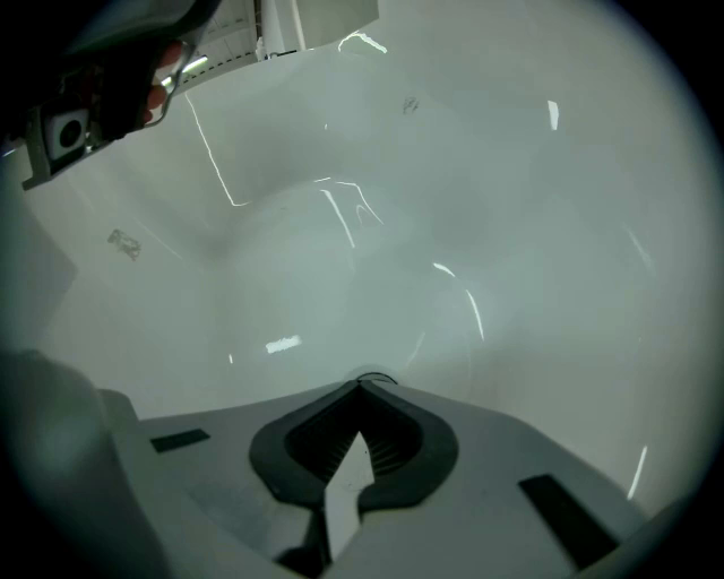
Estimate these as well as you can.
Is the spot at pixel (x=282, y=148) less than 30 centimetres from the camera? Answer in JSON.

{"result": false}

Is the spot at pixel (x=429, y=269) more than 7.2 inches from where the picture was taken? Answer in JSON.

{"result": true}

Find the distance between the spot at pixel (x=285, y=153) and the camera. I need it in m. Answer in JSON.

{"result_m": 0.424}

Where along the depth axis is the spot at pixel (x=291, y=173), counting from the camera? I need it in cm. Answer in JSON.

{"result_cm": 44.4}

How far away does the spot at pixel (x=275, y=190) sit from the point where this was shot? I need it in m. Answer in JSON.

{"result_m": 0.443}

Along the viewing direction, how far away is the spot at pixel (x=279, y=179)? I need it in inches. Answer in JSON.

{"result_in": 17.6}

